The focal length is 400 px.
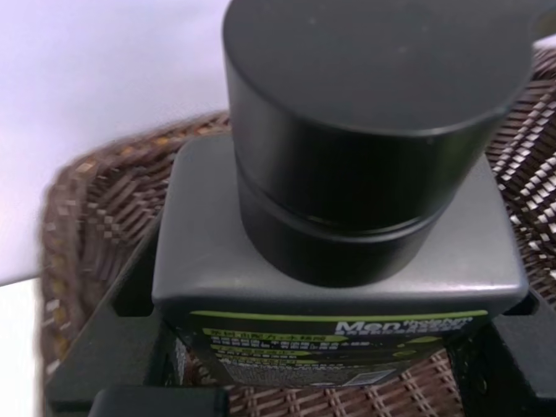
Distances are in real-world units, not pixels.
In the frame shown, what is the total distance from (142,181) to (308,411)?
146 mm

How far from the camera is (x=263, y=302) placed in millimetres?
70

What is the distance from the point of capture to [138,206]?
19.9 cm

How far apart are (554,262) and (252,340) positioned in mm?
242

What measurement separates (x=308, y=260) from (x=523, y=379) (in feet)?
0.159

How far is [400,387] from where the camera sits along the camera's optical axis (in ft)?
0.709

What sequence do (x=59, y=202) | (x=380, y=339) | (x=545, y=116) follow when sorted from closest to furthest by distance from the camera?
(x=380, y=339) < (x=59, y=202) < (x=545, y=116)

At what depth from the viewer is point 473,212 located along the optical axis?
0.076m

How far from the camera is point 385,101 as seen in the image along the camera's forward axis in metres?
0.042

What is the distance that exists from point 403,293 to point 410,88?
0.127ft

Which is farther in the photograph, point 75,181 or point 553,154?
point 553,154

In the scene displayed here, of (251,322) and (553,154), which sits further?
(553,154)

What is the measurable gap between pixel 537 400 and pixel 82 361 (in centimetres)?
8.4

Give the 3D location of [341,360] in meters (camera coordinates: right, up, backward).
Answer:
(0.016, -0.038, -0.101)

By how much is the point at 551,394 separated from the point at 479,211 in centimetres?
3.4

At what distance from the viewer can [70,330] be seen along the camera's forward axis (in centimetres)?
14.1

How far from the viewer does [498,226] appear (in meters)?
0.076

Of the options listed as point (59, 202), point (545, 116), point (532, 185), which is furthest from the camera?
point (532, 185)

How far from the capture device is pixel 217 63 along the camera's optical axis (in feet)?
0.587

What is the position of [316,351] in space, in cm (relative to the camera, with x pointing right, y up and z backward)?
(0.9, -3.4, -9.4)

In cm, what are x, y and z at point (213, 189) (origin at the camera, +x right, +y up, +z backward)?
(-1.3, 0.4, -8.0)

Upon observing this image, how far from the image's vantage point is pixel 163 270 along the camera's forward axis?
0.237 ft
